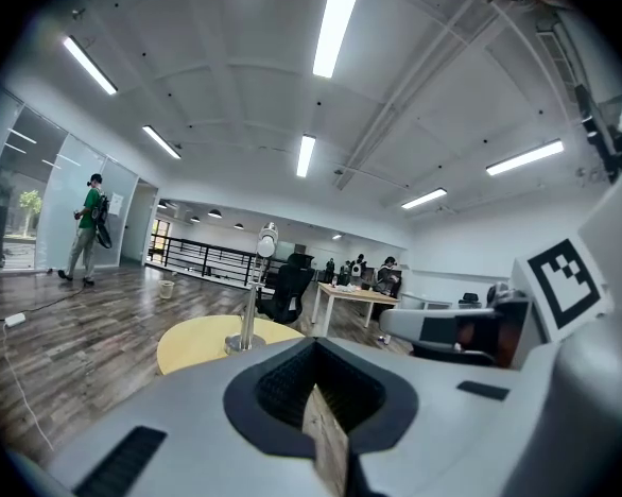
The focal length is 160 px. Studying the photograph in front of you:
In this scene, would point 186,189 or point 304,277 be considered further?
point 186,189

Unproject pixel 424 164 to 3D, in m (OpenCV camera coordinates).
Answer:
(2.299, -1.759, 2.683)

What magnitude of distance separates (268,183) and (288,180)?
569 millimetres

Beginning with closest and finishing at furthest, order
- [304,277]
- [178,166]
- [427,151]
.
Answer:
[304,277] < [427,151] < [178,166]

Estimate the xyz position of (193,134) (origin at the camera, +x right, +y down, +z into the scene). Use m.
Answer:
(-3.054, -3.020, 3.166)

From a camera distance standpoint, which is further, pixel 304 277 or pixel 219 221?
pixel 219 221

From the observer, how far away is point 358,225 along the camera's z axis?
456.2cm

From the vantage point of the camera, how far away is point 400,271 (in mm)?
5155

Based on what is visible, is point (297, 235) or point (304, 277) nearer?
point (304, 277)

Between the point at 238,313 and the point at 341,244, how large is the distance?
4.36 metres

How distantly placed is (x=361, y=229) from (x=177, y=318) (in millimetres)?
4603

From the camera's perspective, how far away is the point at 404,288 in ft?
15.64

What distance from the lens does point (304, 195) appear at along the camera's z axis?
438.4 cm

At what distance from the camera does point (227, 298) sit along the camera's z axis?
2.97 m

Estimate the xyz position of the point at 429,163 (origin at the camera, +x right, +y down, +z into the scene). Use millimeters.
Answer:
(2364, -1752, 2590)

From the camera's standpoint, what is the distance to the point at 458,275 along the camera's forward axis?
3.10m

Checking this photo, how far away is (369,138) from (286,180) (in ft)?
8.13

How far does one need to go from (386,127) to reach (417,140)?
0.62 meters

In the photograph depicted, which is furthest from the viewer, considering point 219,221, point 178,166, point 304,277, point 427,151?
point 219,221

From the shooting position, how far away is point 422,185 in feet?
10.76

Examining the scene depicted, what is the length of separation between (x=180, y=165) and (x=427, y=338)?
6.18m

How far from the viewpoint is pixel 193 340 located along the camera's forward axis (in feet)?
1.50

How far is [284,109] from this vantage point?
2466mm
